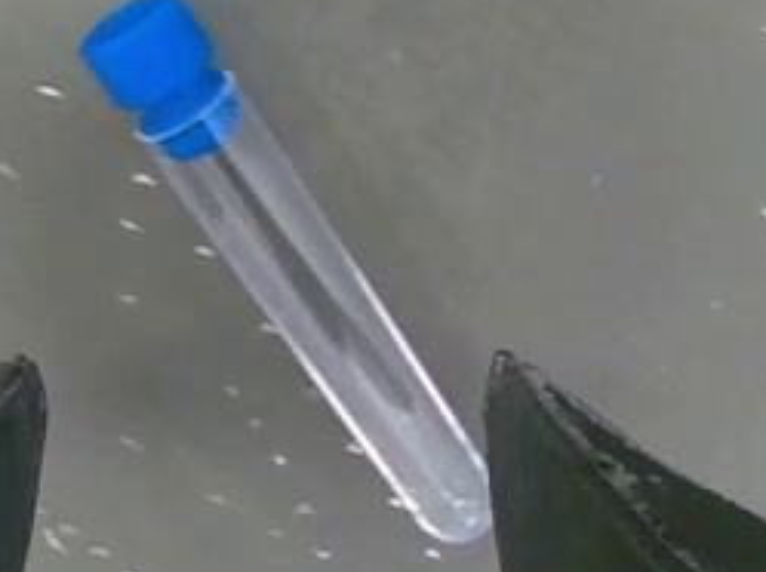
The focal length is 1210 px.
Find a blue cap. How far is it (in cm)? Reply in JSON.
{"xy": [149, 53], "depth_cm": 13.1}
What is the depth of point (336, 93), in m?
0.145
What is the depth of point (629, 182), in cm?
15.1
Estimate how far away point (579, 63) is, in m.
0.143
